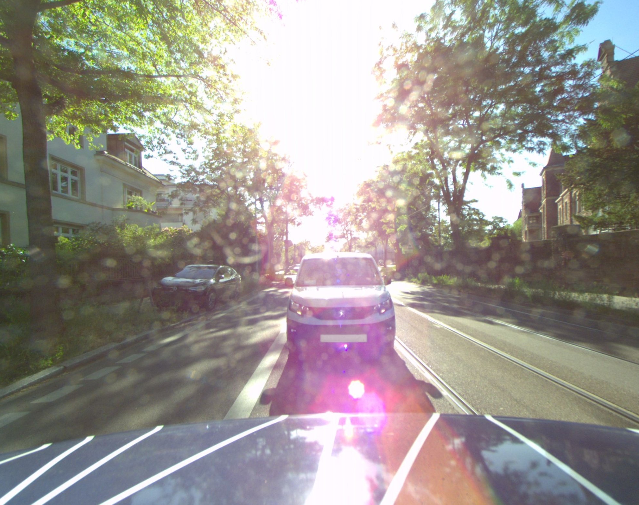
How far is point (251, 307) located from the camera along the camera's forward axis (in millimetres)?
12176

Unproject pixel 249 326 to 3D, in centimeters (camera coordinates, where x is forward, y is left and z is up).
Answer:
(821, 192, -206)

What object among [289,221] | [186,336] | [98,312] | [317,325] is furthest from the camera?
[289,221]

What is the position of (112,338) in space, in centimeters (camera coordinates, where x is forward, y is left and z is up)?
(645, 434, -182)

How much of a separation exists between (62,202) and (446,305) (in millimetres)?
19175

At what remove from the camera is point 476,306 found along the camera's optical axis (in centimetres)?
1053

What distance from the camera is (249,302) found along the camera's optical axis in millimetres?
13432

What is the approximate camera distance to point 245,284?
16.7 metres

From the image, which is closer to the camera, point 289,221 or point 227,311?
point 227,311

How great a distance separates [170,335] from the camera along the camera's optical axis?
7715mm

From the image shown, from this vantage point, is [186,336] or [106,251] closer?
[186,336]

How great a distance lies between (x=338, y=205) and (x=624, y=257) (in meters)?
69.7

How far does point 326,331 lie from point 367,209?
4693 cm

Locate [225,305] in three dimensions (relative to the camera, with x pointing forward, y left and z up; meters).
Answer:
(12.64, 3.93, -2.26)

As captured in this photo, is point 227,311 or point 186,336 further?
point 227,311

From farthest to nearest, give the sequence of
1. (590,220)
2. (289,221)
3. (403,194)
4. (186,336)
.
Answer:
(289,221)
(403,194)
(590,220)
(186,336)

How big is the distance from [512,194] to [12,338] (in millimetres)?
21339

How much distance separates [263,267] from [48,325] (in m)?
35.2

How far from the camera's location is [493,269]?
56.2 ft

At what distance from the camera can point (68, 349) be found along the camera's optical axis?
18.1 ft

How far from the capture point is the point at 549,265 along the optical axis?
42.3ft

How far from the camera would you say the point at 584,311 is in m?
7.70

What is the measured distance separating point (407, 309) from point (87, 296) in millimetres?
11195
